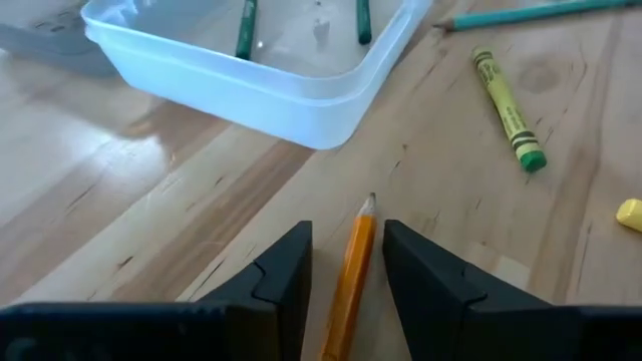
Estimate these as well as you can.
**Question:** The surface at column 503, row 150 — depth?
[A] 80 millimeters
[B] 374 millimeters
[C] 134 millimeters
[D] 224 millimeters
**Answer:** [C] 134 millimeters

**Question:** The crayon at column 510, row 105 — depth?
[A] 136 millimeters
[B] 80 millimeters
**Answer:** [A] 136 millimeters

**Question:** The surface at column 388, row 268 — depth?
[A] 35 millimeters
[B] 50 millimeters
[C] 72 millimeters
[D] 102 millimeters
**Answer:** [D] 102 millimeters

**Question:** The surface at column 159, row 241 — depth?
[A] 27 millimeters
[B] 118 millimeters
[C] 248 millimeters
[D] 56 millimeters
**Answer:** [B] 118 millimeters

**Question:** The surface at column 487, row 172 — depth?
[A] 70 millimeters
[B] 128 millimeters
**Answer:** [B] 128 millimeters

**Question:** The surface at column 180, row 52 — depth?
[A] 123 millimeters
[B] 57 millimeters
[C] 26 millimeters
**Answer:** [A] 123 millimeters

